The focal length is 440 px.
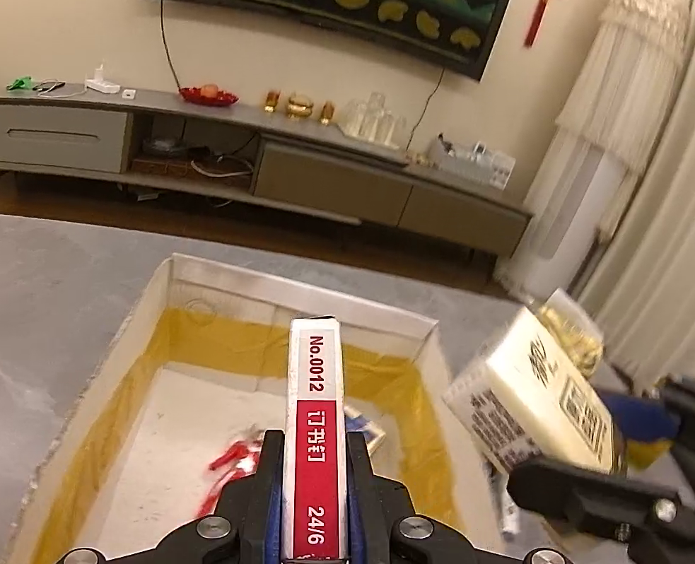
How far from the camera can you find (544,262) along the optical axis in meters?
1.824

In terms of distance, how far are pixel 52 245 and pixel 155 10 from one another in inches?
55.34

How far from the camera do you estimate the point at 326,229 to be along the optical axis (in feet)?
6.099

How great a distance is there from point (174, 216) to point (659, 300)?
2.036 m

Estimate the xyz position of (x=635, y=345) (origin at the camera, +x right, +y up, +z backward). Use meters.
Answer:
(1.295, -0.239, -1.618)

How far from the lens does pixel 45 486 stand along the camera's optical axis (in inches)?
5.55

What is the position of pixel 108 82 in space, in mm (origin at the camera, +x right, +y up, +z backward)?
(-926, 834, -1423)

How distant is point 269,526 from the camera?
0.246 ft

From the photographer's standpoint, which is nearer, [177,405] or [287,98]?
[177,405]

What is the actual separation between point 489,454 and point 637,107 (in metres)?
1.932

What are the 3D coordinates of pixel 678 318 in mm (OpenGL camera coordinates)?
(1401, -103, -1440)

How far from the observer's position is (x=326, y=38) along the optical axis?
5.147ft

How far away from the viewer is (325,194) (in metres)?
1.566

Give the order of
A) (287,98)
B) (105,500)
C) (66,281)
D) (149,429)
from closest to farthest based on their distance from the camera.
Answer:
(105,500) → (149,429) → (66,281) → (287,98)

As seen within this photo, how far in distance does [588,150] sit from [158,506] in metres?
1.929

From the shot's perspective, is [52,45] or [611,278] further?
[611,278]

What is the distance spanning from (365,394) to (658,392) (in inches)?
10.77

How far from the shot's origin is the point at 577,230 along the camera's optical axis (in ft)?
5.744

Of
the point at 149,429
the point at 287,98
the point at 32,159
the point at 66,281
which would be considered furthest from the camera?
the point at 287,98

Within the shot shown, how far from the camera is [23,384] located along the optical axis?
28.9 cm

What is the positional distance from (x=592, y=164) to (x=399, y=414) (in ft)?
5.642

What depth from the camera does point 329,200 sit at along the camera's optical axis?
1579 millimetres

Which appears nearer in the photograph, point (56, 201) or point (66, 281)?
point (66, 281)
